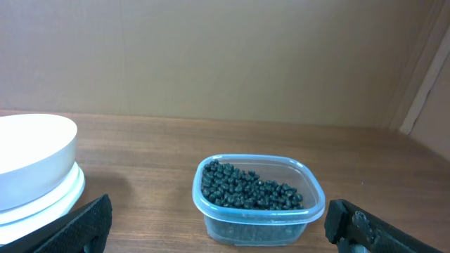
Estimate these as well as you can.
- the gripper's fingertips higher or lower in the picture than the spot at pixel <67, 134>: lower
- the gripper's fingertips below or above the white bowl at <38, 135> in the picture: below
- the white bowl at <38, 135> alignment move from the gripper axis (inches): left by 11.6 / down by 3.6
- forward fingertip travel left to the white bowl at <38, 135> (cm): 24.5
